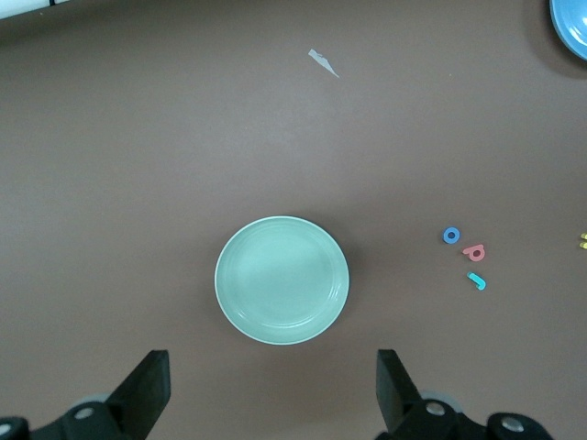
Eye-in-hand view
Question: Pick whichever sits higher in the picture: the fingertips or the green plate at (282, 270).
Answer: The green plate at (282, 270) is higher in the picture.

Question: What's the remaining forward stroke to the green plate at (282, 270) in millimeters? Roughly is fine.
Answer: The remaining forward travel before the fingers are even with the green plate at (282, 270) is 376mm.

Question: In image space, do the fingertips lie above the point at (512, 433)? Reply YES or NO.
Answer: YES.

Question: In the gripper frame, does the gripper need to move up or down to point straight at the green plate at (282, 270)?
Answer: In the gripper's frame, the vertical direction toward the green plate at (282, 270) is down.

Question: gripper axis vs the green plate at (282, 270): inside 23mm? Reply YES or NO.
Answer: NO.

